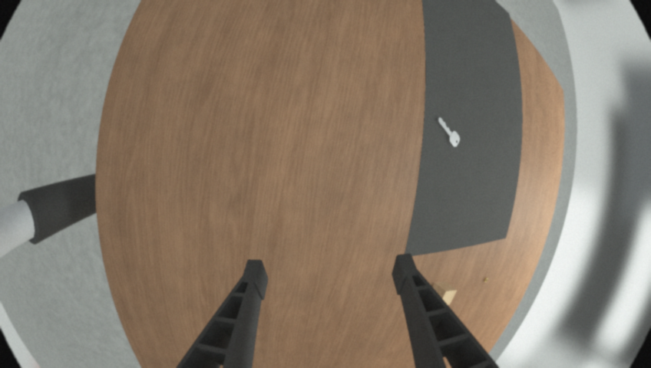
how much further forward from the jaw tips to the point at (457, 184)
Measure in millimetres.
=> 174 mm
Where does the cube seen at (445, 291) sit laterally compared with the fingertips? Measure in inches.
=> right by 7.5 in
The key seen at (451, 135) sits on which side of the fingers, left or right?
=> right
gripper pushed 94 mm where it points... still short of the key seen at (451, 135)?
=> yes
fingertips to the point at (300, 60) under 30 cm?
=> yes
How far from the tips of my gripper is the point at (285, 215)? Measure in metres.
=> 0.130 m
